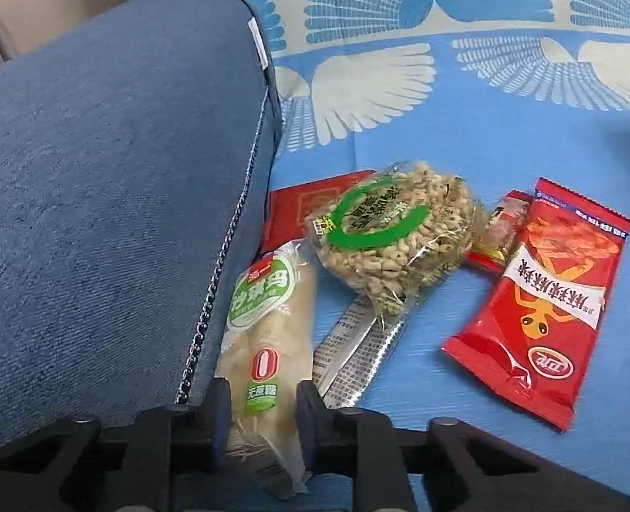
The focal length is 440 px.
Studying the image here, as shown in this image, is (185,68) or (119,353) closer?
(119,353)

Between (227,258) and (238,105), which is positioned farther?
(238,105)

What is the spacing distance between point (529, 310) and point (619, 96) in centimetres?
30.3

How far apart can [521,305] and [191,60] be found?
224 mm

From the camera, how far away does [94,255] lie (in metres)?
0.12

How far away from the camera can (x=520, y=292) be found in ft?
0.60

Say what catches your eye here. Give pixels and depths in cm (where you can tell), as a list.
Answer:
- silver wrapper [351, 357]: 18.6 cm
- red snack bag [535, 305]: 18.0 cm
- sofa seat [629, 339]: 16.3 cm
- blue armrest [12, 199]: 10.5 cm
- pale bread packet [268, 329]: 18.1 cm
- smaller red packet [307, 208]

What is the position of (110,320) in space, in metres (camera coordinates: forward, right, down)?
(0.123, -0.063, 0.019)

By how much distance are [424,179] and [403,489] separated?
0.579 ft

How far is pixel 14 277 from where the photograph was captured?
9.5 centimetres

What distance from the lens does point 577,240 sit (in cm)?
20.0

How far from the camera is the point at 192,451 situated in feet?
0.29

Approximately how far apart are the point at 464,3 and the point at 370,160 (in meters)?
0.24

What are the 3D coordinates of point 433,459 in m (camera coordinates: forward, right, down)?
(0.086, 0.027, 0.043)

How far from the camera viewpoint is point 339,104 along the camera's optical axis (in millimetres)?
403

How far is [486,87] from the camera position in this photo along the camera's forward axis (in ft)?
1.22

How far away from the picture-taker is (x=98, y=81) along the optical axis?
0.545 feet

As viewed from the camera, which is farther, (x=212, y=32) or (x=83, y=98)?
(x=212, y=32)
